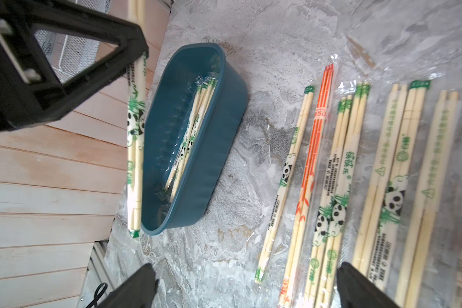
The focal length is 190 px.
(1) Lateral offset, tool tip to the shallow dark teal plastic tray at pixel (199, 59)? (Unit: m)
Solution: 0.079 meters to the left
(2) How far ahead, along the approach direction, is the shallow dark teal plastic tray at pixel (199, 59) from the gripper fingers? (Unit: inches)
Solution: 10.7 inches
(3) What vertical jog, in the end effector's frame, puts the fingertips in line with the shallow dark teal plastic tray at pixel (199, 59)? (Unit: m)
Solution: 0.096 meters up
